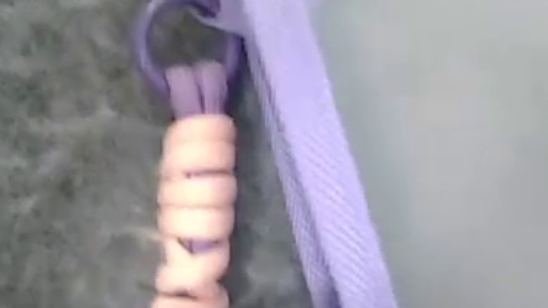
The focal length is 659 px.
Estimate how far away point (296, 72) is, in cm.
13.1
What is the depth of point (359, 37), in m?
0.14
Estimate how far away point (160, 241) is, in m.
0.14
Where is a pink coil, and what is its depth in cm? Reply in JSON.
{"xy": [197, 197], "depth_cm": 12.4}
